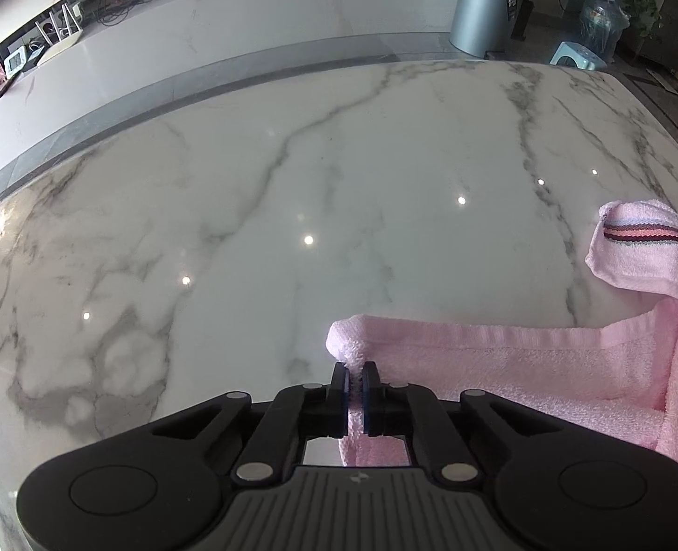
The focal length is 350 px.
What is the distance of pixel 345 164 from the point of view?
25.4cm

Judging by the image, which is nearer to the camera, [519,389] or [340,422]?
[340,422]

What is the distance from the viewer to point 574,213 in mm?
238

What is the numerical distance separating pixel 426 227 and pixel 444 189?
0.131 ft

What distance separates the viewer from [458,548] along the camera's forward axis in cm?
3.9

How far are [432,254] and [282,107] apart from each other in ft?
0.631

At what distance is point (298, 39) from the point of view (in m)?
1.086

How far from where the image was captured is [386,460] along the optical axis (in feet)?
0.500

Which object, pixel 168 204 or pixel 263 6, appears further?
pixel 263 6

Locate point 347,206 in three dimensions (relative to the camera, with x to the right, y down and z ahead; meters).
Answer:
(0.005, -0.047, 0.235)

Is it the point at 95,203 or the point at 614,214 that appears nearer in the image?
the point at 614,214

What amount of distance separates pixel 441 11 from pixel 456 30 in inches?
4.84

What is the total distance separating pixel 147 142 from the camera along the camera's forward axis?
27.6cm

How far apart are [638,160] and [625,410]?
1.056 ft

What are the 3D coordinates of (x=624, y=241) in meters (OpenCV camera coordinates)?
(0.220, -0.029, 0.204)

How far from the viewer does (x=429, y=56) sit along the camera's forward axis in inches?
42.26

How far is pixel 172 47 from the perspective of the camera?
0.927m

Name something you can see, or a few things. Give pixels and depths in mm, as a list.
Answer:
- worktop [257,187]: 244 mm
